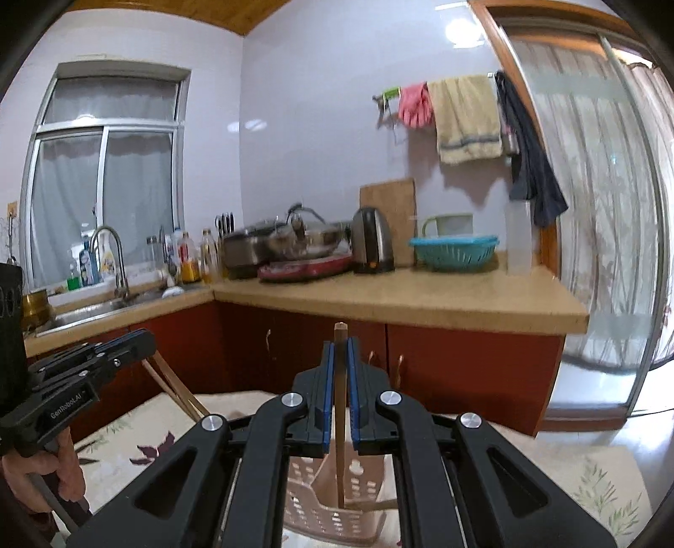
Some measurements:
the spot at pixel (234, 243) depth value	1063 millimeters.
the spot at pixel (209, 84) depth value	1270 millimeters.
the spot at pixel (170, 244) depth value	1192 millimeters.
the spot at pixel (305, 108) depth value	1189 millimeters.
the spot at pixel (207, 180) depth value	1411 millimeters.
